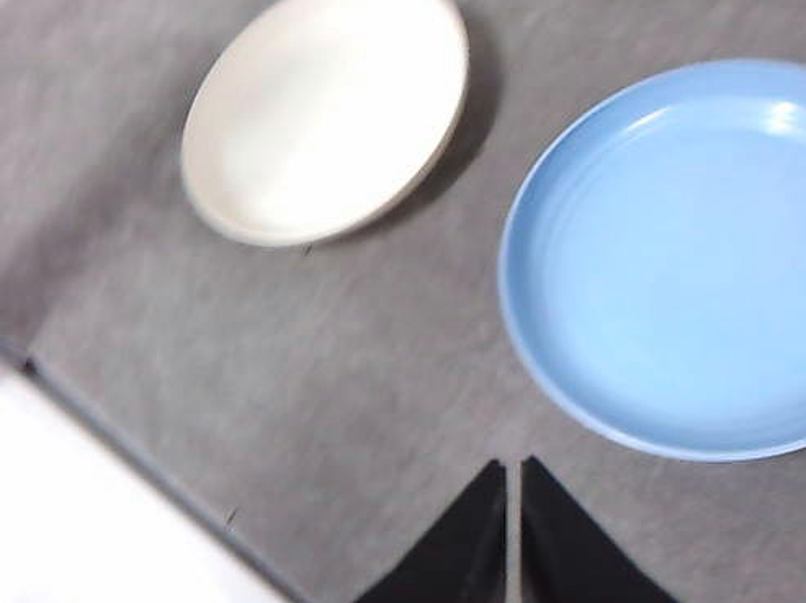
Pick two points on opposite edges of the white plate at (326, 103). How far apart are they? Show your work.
Real span: about 20.5 cm
Edges: (196, 212), (458, 9)
Apparent span = sqrt((458 - 196)^2 + (212 - 9)^2) = 331 px
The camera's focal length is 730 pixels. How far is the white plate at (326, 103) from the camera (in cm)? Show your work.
Depth = focal length * real span / apparent span = 730 * 20.5 / 331 = 45.2 cm
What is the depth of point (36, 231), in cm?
53.6
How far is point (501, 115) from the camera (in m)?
0.436
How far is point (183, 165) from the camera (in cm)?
47.6
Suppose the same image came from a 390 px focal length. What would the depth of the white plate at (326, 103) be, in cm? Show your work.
Depth = focal length * real span / apparent span = 390 * 20.5 / 331 = 24.2 cm
